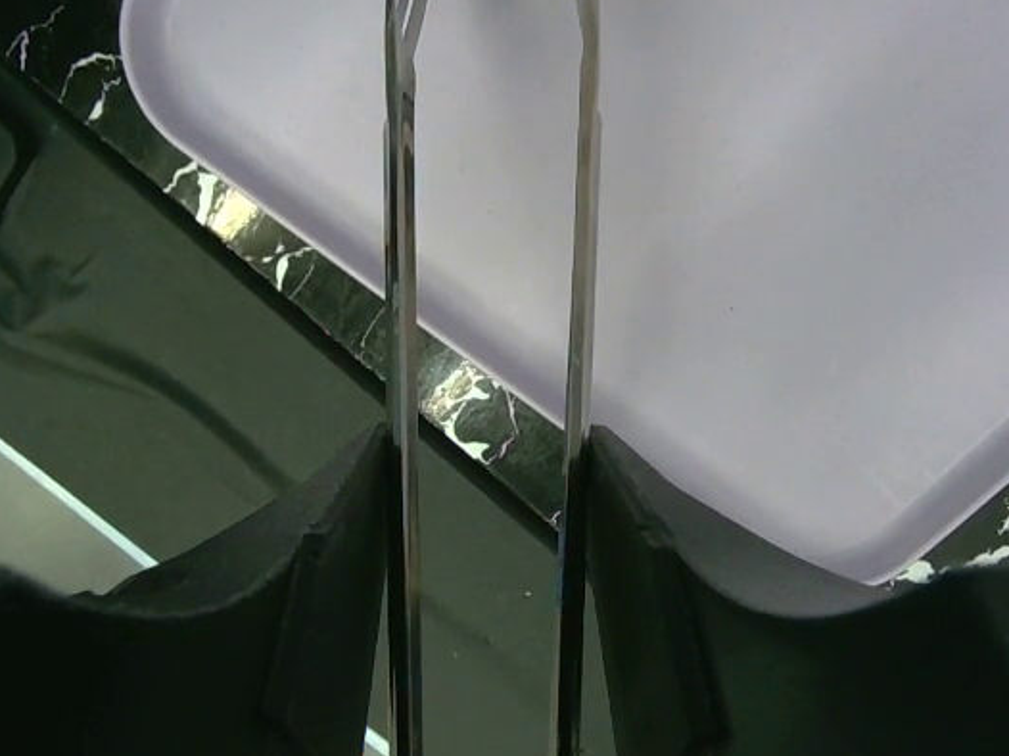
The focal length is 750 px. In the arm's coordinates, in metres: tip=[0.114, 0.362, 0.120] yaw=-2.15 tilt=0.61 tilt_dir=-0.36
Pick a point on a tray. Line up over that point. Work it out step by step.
Tray: at (852, 250)
Spot straight below the gripper: (537, 317)
Error right in the picture ≈ 0.097 m
Error up in the picture ≈ 0.023 m
Picture right, in the arm's axes = (cos(yaw), sin(yaw)) = (cos(-2.15), sin(-2.15)) = (-0.547, -0.837)
Picture up, in the arm's axes = (-sin(yaw), cos(yaw)) = (0.837, -0.547)
Move = error right × picture right + error up × picture up = 0.097 × (-0.547, -0.837) + 0.023 × (0.837, -0.547) = (-0.034, -0.094) m
Goal = tip + move = (0.114, 0.362) + (-0.034, -0.094) = (0.080, 0.268) m
Length of the move = √((-0.034)² + (-0.094)²) = 0.100 m
Already lined up (within 0.02 m)? 0.100 ≥ 0.02, so no
